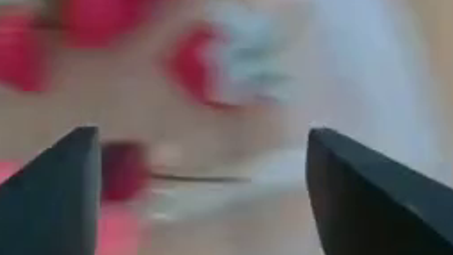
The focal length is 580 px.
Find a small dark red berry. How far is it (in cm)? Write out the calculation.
Location: (125, 168)
Endpoints: (125, 141), (125, 200)
Span in pixels = 200 - 141 = 59 px
Actual span: about 2.0 cm
Depth = focal length * actual span / span in pixels = 580 * 2.0 / 59 = 19.7 cm
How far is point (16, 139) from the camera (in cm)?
22.8
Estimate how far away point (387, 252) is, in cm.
7.8
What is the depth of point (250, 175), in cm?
21.1
